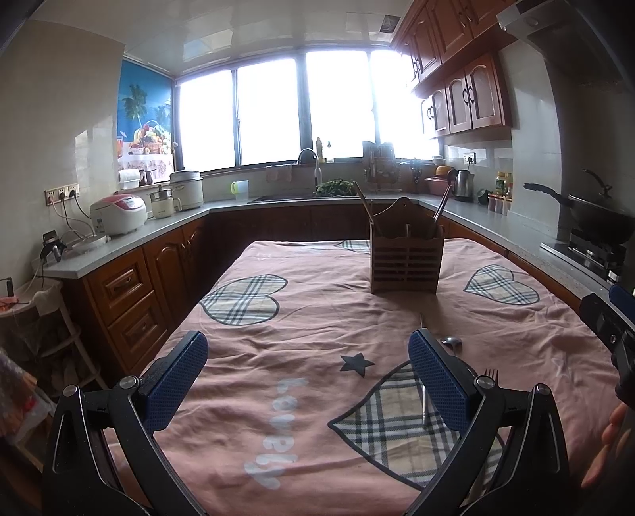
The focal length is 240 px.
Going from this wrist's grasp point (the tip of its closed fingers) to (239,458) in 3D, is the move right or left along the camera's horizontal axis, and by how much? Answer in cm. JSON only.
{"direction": "left", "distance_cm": 6.3}

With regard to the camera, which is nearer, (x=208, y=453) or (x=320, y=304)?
(x=208, y=453)

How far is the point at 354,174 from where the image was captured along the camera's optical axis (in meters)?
1.921

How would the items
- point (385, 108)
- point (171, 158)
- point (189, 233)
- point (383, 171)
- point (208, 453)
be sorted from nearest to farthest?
point (208, 453) < point (189, 233) < point (383, 171) < point (385, 108) < point (171, 158)

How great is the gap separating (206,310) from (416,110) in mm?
2257

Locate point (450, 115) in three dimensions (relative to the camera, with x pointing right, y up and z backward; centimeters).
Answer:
(95.8, 95.8, -120.3)

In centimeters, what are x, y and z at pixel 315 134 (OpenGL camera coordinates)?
(8.9, 115.3, -203.5)

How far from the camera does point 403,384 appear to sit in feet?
0.826

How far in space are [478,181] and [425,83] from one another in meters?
0.824

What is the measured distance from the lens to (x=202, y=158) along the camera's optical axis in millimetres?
2191

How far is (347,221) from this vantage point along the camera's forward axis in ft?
5.031

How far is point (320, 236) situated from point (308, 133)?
3.595 feet

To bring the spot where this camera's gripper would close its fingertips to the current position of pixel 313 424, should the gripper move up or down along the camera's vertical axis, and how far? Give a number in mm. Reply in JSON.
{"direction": "down", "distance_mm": 134}

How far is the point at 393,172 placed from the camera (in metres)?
1.733

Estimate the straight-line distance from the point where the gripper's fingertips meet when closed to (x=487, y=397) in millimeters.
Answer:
98

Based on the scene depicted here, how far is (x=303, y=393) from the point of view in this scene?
0.255 metres

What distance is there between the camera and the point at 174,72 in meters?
1.710

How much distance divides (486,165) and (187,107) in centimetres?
277.7

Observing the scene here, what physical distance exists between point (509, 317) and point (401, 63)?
2281 millimetres

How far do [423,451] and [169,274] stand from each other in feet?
4.303

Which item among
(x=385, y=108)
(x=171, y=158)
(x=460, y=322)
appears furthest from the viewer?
(x=171, y=158)

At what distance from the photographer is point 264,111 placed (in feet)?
6.569

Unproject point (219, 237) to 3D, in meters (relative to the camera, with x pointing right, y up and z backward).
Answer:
(-0.603, 0.164, -1.647)

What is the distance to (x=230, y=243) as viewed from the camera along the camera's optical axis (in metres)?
1.654

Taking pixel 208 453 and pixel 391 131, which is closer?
pixel 208 453

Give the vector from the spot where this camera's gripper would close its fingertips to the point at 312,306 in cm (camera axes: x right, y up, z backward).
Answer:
(1.3, -4.8, -30.5)

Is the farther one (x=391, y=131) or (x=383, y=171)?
(x=391, y=131)
